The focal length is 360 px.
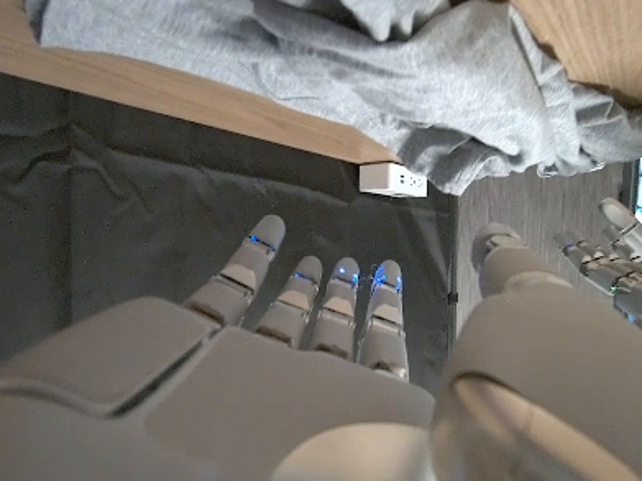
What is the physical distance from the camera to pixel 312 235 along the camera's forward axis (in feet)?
1.979

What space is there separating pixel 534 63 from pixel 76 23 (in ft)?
0.917

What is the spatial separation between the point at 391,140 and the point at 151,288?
298 millimetres

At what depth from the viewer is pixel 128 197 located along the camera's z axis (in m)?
0.409

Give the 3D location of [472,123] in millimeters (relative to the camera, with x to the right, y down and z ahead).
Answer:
(108, -76, 251)

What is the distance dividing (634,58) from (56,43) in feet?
1.226

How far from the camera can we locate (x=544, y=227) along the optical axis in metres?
1.708

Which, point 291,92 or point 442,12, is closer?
point 442,12

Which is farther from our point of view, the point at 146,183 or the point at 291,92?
the point at 146,183

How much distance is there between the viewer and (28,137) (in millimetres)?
354

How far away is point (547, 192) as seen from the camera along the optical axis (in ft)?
5.625

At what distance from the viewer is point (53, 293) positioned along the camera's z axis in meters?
0.361

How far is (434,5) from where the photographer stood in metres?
0.170

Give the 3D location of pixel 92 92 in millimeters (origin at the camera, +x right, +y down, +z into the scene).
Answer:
(-208, -125, 374)

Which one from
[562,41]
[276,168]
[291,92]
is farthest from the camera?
[276,168]

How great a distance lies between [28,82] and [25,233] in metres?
0.121

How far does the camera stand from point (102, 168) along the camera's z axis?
39.3 cm

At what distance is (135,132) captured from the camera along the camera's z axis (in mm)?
417

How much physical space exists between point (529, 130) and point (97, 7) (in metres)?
0.283

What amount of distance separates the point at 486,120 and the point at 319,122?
22.9 cm

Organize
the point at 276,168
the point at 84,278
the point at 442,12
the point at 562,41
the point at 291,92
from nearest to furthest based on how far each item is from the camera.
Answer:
the point at 442,12 < the point at 562,41 < the point at 291,92 < the point at 84,278 < the point at 276,168

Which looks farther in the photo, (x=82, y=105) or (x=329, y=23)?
(x=82, y=105)

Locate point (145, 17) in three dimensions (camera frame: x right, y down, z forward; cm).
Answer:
(-9.4, -11.3, 22.0)
